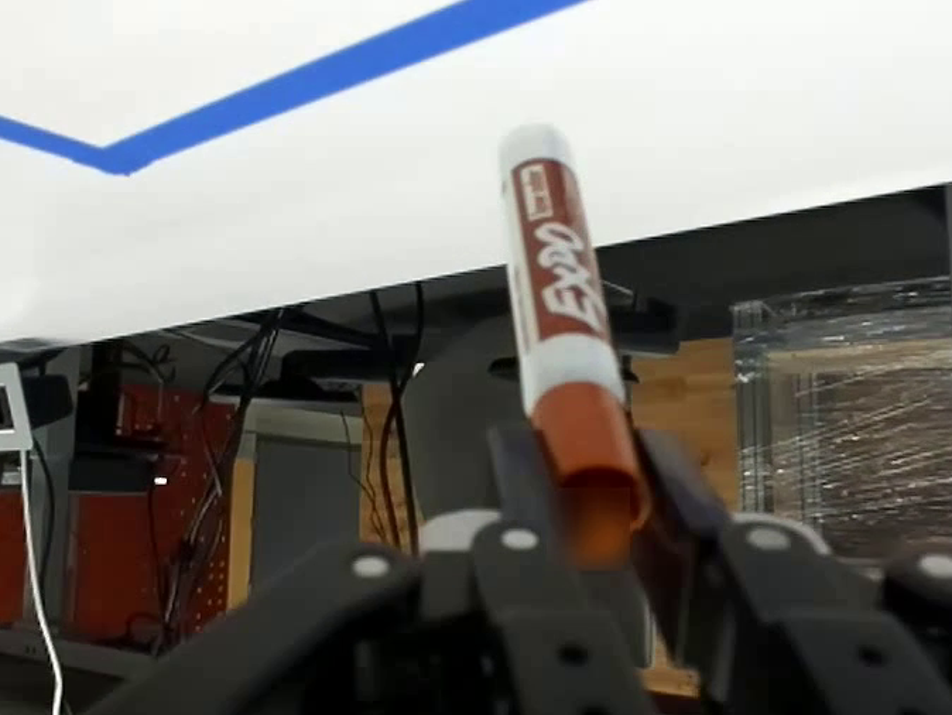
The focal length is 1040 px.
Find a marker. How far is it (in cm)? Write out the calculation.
Pixel: (569, 370)
Edge pixels: (518, 356), (611, 336)
Size in the image = √((611 - 518)² + (356 - 336)²) = 95 px
Actual size ≈ 1.6 cm
Distance = focal length × actual size / size in the image = 1040 × 1.6 / 95 = 17.5 cm
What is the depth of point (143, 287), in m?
0.70
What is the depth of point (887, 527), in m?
3.30
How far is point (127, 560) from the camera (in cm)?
439.7
